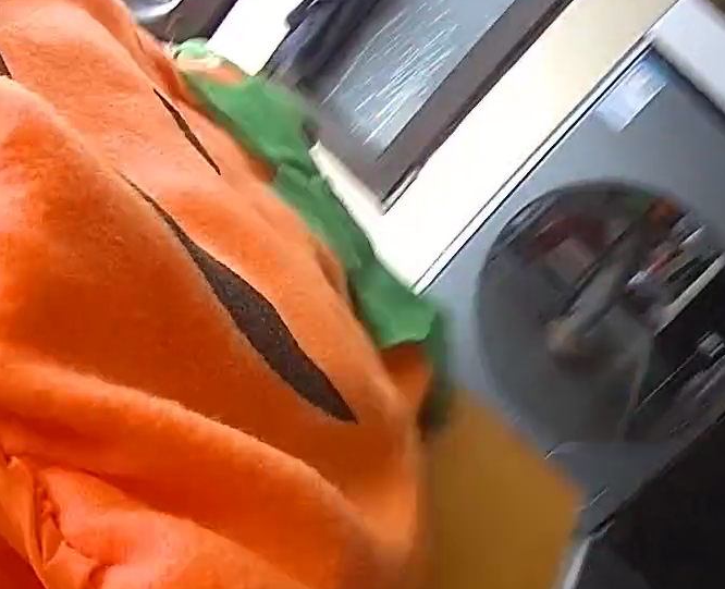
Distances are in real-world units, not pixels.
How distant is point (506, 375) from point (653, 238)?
1.355ft

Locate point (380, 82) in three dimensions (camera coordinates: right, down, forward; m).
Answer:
(0.030, -0.472, 1.775)

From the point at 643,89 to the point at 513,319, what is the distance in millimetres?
529

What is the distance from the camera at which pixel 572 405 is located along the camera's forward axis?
5.283ft

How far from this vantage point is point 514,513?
46.0 cm

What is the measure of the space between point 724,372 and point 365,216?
834 millimetres

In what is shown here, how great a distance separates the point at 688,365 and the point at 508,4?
2.739 ft

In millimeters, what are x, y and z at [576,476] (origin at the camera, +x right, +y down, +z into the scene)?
(444, 378, 1631)

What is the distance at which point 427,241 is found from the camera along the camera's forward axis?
1.756 m

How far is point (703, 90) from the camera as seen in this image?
1425 millimetres

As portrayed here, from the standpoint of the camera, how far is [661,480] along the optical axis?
1.566m

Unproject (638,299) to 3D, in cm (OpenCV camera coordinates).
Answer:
(53.2, 0.5, 151.9)

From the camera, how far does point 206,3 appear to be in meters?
1.825

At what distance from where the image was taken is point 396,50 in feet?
5.730

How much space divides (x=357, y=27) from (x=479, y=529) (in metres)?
1.533

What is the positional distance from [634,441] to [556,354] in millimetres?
241

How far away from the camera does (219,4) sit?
1.832m

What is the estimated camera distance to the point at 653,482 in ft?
5.156
